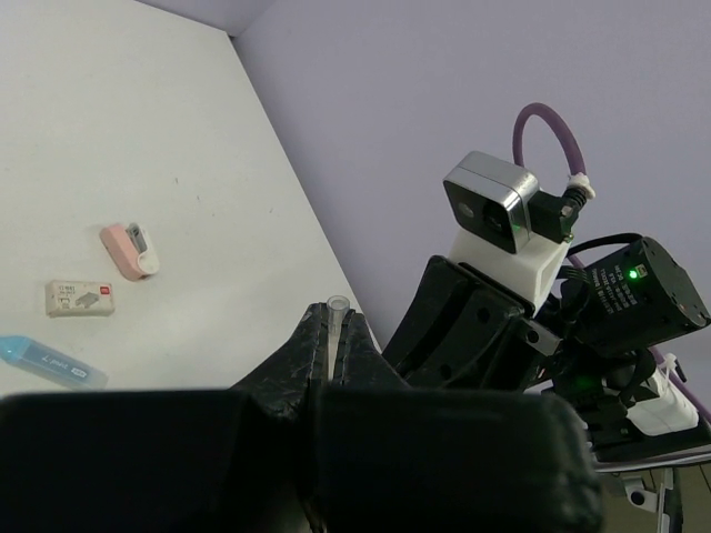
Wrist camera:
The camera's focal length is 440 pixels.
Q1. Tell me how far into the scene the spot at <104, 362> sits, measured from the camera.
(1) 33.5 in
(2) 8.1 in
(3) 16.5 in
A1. 3

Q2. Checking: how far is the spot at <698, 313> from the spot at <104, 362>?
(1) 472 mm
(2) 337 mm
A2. 1

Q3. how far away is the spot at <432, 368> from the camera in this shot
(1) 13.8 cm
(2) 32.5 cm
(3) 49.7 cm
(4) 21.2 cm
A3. 4

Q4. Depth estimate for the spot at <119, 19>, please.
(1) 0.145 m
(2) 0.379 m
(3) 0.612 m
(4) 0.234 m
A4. 3

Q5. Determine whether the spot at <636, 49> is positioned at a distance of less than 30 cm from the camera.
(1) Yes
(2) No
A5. 2

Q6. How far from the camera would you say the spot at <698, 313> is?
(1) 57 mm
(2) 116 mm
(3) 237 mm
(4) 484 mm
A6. 3

